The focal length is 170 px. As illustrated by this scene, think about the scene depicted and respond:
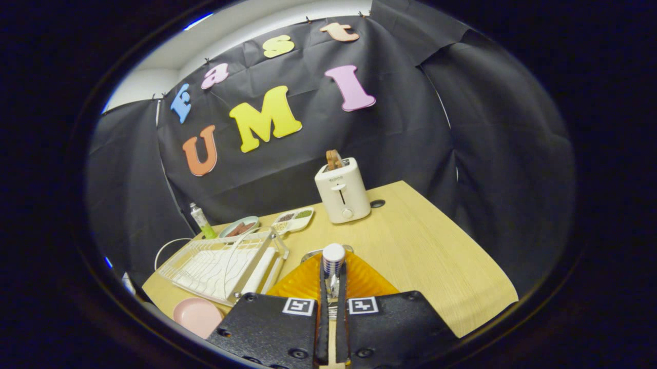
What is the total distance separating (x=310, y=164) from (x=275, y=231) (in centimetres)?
44.8

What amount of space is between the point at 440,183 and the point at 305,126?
745 mm

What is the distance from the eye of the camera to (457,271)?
16.6 cm

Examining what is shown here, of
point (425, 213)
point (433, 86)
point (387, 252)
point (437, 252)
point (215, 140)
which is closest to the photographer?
point (437, 252)

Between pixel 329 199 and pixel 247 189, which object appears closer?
pixel 329 199

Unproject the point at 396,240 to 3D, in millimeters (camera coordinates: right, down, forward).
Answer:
(132, 123, 313)

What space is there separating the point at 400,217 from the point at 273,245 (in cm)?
34.9

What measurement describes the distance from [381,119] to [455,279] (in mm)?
735

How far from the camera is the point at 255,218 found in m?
0.65

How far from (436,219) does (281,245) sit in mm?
375

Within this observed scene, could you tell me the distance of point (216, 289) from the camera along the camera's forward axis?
22.9 cm

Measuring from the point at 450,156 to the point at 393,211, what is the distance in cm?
57.0

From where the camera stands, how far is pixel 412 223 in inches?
13.68

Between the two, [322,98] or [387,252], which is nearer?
[387,252]

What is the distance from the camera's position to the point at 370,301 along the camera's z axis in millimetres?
64

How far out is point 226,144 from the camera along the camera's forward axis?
2.350 ft

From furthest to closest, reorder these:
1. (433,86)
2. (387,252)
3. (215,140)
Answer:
(215,140)
(433,86)
(387,252)

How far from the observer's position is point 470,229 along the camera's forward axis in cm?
66.4

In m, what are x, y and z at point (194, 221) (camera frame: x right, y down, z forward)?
(-0.961, 0.257, 0.811)

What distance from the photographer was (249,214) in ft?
2.66

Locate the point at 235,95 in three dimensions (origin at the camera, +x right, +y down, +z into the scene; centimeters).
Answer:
(-53.5, -58.7, 64.1)

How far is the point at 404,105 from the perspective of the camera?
63.2 centimetres

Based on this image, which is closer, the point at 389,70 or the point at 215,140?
the point at 389,70
